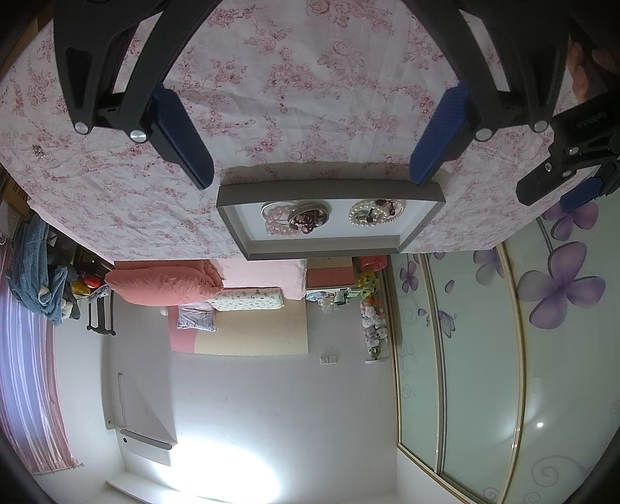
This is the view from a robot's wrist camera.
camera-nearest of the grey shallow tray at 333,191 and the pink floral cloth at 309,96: pink floral cloth
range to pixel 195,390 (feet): 6
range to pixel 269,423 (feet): 6
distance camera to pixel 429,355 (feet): 5
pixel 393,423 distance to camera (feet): 6
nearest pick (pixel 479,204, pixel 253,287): pixel 479,204
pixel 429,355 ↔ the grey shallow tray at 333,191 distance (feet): 6
